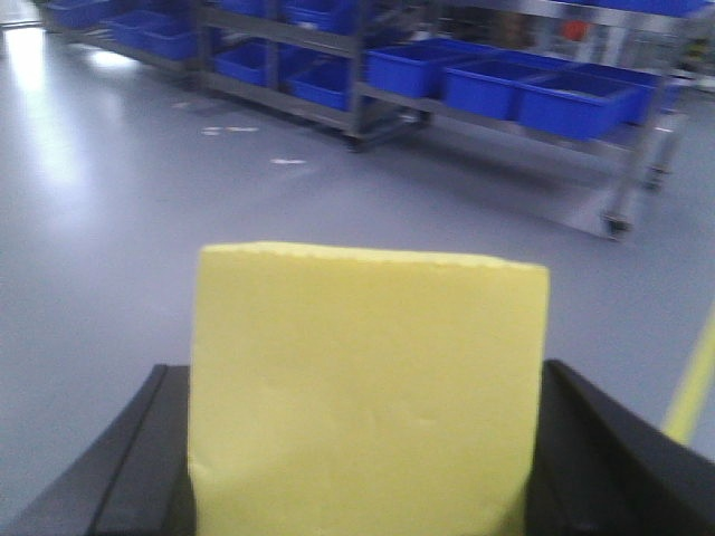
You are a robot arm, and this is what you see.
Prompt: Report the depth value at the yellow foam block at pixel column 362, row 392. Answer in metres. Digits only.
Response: 0.09

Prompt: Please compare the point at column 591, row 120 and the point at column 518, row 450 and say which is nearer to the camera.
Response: point at column 518, row 450

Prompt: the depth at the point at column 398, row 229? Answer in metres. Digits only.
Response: 2.26

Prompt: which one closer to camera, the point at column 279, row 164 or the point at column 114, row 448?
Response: point at column 114, row 448

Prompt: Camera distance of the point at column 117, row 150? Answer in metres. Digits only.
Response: 2.89

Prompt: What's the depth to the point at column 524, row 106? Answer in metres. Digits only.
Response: 2.28

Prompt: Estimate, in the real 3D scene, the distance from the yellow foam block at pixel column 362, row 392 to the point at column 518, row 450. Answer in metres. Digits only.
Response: 0.03

